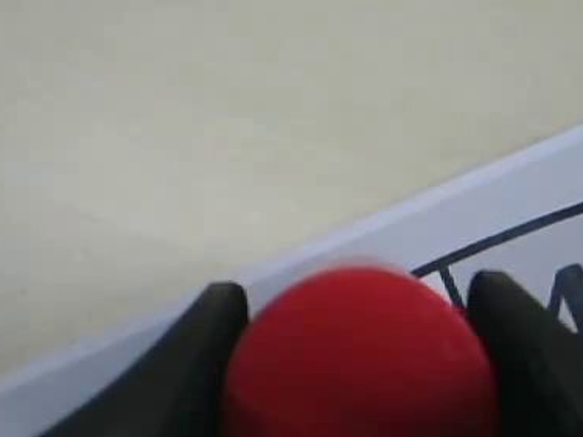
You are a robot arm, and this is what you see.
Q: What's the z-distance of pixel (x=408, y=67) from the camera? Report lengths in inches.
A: 7.3 inches
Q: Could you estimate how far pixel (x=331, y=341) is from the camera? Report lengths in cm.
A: 9.6 centimeters
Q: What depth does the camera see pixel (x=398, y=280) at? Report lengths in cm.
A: 9.8 centimeters
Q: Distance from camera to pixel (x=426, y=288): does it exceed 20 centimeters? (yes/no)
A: no
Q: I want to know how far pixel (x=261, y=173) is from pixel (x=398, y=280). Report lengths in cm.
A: 9.0 centimeters
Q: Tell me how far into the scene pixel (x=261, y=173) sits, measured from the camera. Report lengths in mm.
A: 184 millimeters
